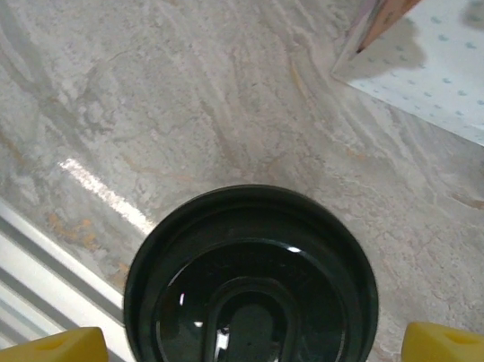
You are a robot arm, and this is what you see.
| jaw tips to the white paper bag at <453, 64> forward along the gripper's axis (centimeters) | 6.6 |
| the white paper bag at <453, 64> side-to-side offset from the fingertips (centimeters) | right 7.3 |
